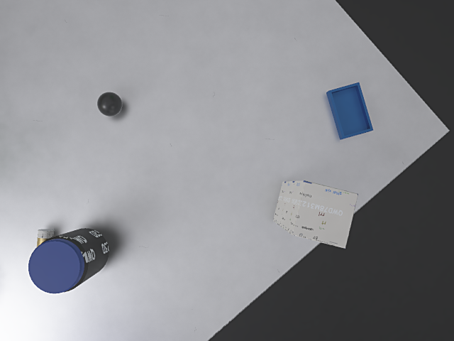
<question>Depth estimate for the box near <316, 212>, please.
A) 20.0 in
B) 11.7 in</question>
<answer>A) 20.0 in</answer>
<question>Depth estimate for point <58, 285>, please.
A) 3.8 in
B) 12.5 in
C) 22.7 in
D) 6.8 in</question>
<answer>C) 22.7 in</answer>
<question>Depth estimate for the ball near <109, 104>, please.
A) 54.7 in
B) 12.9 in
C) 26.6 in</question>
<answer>C) 26.6 in</answer>
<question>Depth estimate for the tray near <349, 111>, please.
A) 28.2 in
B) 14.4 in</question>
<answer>A) 28.2 in</answer>
